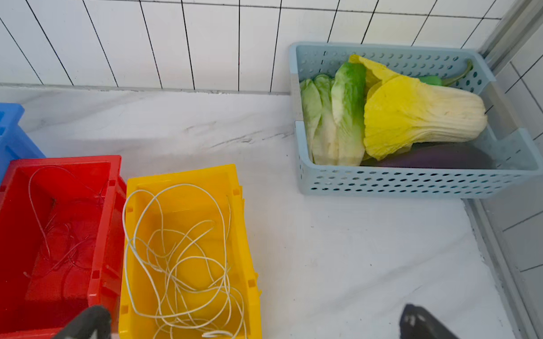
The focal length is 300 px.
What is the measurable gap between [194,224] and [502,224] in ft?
1.495

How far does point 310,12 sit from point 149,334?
1.338 ft

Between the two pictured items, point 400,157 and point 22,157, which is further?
point 400,157

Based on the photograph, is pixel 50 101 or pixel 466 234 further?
pixel 50 101

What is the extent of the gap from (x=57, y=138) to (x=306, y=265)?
393 mm

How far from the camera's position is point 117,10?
395 mm

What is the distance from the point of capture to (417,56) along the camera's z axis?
1.526 ft

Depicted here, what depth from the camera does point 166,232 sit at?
0.373 metres

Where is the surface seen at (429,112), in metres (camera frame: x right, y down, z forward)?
(0.208, -0.072, 0.404)

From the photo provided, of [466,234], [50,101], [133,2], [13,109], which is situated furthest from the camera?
[50,101]

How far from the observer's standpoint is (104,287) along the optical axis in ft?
0.911

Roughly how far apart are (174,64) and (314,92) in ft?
0.759

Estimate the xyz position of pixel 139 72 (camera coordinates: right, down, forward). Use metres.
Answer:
(-0.223, -0.153, 0.484)

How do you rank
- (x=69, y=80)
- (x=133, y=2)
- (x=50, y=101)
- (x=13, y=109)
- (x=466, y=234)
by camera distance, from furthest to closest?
(x=69, y=80)
(x=50, y=101)
(x=466, y=234)
(x=133, y=2)
(x=13, y=109)

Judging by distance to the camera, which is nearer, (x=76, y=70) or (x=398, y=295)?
(x=398, y=295)

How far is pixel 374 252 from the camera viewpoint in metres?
0.390

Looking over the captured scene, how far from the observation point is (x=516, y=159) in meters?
0.398

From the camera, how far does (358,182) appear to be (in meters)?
0.384

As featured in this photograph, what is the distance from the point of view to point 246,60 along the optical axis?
1.542 feet

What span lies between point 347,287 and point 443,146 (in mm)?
224

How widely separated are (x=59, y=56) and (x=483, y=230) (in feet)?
2.190

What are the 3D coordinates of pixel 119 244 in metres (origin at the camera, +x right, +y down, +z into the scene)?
(-0.166, 0.076, 0.321)

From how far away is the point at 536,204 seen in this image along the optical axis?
0.423m
